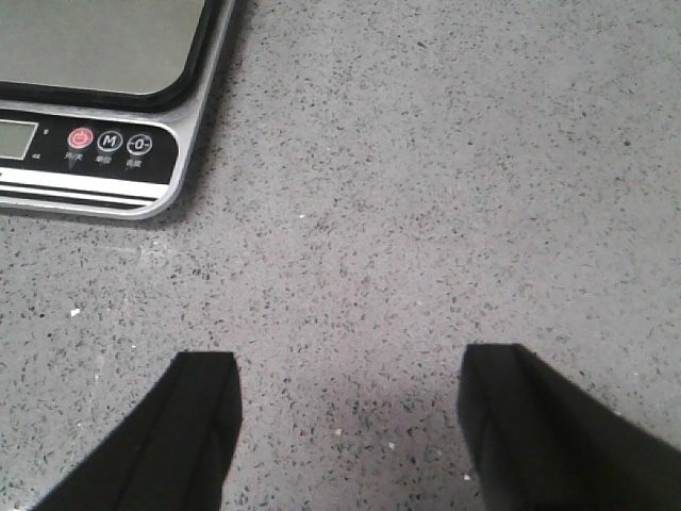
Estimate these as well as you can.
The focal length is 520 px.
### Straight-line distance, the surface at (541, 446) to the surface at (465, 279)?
Looks like 17.2 centimeters.

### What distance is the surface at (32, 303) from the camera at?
Around 24.0 centimeters.

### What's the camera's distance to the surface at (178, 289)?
Approximately 24.4 centimeters.

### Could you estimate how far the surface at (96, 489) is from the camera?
Somewhere near 7.9 centimeters.

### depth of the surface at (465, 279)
It's 24.9 centimeters away.

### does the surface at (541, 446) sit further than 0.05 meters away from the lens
Yes

